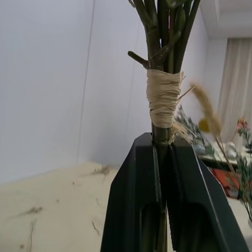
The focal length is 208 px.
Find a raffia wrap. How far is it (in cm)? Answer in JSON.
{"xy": [164, 99], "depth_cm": 7.6}
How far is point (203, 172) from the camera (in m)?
0.07
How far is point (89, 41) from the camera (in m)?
0.73
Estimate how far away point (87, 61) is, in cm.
73.8
